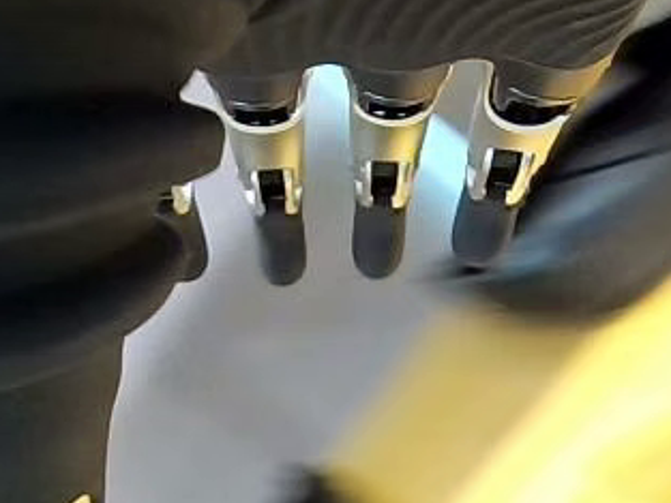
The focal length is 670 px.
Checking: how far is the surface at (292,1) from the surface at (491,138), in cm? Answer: My estimate is 8.7 centimeters.
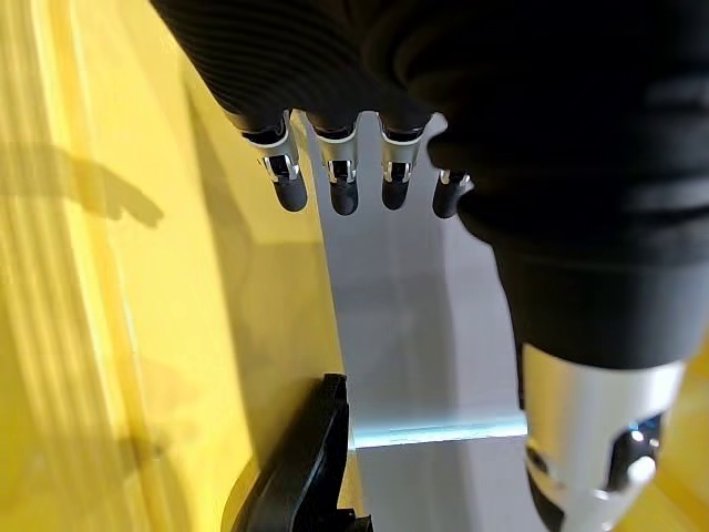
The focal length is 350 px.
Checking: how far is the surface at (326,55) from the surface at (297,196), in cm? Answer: My estimate is 10.2 centimeters.
